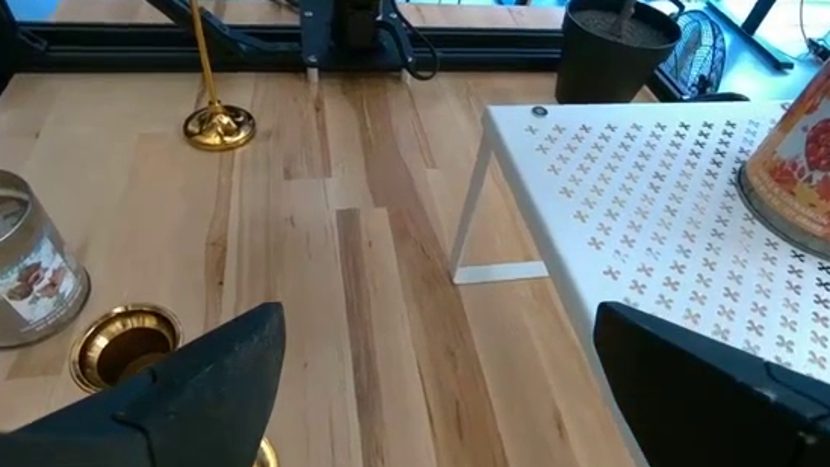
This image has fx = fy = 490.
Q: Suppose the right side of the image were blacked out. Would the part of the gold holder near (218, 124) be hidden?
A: No.
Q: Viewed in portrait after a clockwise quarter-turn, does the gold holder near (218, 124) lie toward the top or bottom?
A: Top.
